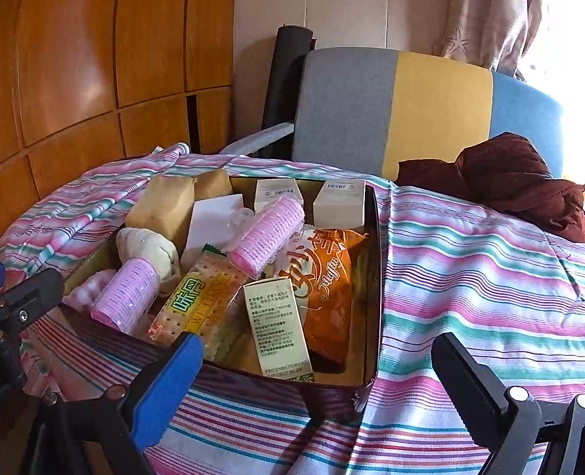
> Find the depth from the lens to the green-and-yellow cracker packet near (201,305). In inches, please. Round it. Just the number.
7
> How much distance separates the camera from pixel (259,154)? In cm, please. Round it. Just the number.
120
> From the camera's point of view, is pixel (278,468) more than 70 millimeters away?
Yes
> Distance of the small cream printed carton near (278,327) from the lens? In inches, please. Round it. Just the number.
6
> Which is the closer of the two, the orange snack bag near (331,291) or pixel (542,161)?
orange snack bag near (331,291)
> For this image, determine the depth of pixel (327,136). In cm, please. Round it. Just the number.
103
